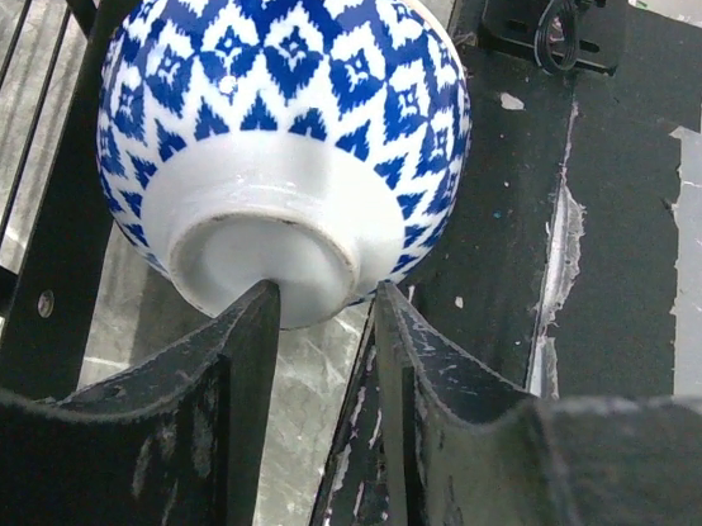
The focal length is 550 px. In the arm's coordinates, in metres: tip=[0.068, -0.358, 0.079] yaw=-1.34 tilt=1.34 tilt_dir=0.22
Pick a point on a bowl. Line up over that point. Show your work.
Bowl: at (284, 132)
Where the gripper would land: (325, 289)
Offset right in the picture ≈ -0.011 m
Offset up in the picture ≈ 0.022 m
Picture right, in the arm's axes = (cos(yaw), sin(yaw)) = (cos(-1.34), sin(-1.34)) = (0.229, -0.973)
Picture up, in the arm's axes = (-sin(yaw), cos(yaw)) = (0.973, 0.229)
Move = offset right × picture right + offset up × picture up = -0.011 × (0.229, -0.973) + 0.022 × (0.973, 0.229) = (0.019, 0.016) m
Goal = tip + move = (0.068, -0.358) + (0.019, 0.016) = (0.087, -0.342) m
Distance to move = √(0.019² + 0.016²) = 0.025 m
Lined up already (within 0.02 m)? 0.025 ≥ 0.02, so no
